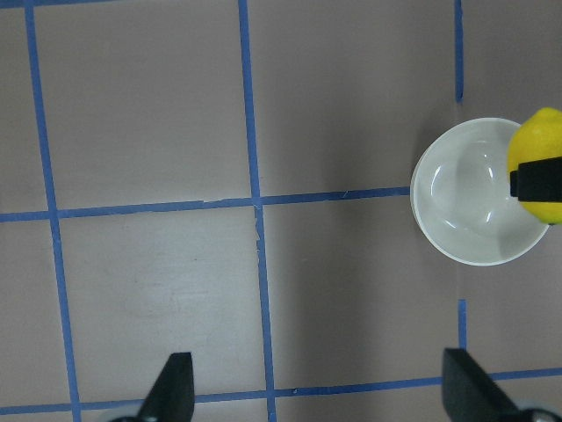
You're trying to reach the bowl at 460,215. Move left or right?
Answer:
Relative to my fingers, the bowl at 460,215 is on my right.
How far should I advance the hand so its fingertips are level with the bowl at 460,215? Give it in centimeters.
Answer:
Moving straight along its axis, the tool tip reaches the level of the bowl at 460,215 after 32.6cm.
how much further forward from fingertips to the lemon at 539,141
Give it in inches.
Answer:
Along the gripper's pointing direction, the lemon at 539,141 lies ahead of the fingertips by 6.3in.
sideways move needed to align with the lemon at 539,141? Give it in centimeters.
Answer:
Relative to the jaws, the side-to-side position of the lemon at 539,141 is 18.5cm right.
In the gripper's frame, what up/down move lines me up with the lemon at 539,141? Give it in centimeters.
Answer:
The up/down move of the end effector in its own frame that lines it up with the lemon at 539,141 is 9.5cm up.
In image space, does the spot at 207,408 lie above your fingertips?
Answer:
No.
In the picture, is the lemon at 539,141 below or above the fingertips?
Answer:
In the picture, the lemon at 539,141 is above the fingertips.
